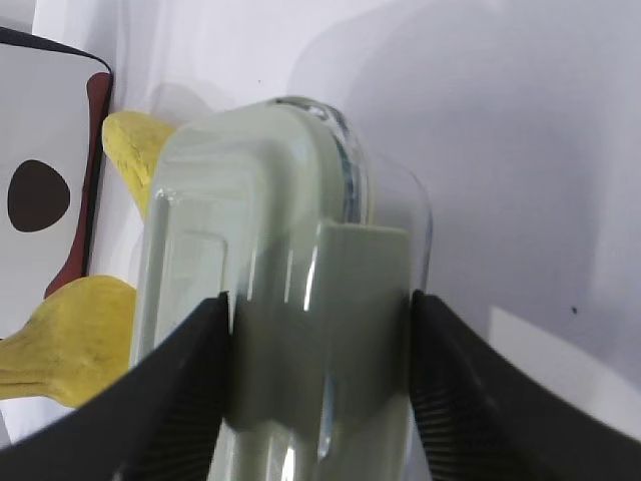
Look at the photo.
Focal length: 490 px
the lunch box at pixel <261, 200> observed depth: 12.2 cm
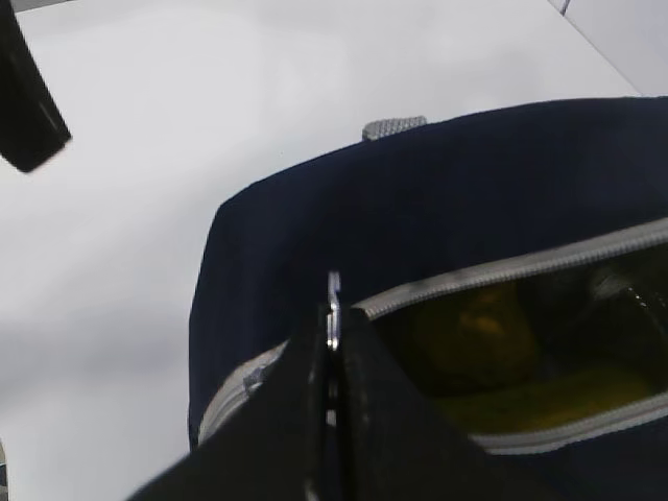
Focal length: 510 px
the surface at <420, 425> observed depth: 7.2 cm
